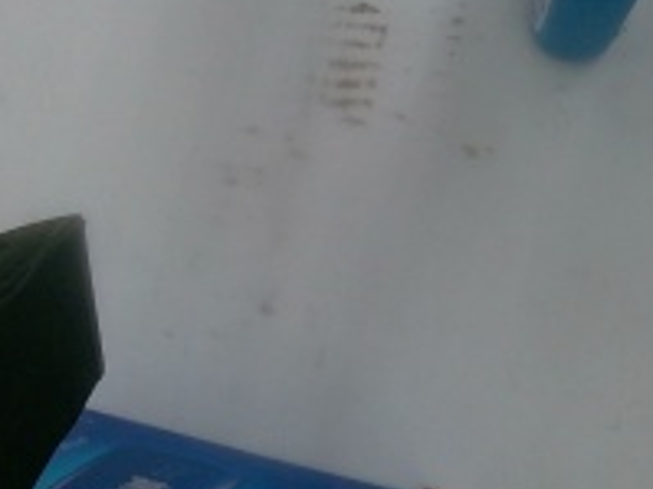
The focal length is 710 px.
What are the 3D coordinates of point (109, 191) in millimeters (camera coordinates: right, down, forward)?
(-128, -31, 427)

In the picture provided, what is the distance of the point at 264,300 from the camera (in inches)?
16.00

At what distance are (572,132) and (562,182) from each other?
28mm

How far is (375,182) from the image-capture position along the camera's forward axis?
1.311ft

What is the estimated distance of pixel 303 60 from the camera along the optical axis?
411mm

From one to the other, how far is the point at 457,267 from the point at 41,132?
0.26 meters

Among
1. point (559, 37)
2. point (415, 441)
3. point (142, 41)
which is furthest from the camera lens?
point (142, 41)

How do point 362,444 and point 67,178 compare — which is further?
point 67,178

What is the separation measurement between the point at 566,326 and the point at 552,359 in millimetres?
19

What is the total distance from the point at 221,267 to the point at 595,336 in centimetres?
20.9

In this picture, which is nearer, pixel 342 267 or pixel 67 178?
pixel 342 267

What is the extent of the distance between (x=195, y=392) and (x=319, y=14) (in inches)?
8.99

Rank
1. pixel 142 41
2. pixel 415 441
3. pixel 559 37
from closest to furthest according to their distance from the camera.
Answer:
pixel 559 37, pixel 415 441, pixel 142 41

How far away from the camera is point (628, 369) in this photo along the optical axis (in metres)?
0.37

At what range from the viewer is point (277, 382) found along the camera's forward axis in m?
0.40

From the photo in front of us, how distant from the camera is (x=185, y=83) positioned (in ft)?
1.39

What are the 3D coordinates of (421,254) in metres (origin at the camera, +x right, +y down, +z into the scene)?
(0.053, 0.005, 0.393)

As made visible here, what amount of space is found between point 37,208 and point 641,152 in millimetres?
349

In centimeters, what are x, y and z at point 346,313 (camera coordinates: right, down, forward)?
(1.1, 3.8, 39.8)

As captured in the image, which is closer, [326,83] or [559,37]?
[559,37]

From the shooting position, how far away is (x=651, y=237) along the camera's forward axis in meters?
0.37

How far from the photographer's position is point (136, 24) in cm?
43.0

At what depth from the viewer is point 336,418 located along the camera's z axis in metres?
0.40
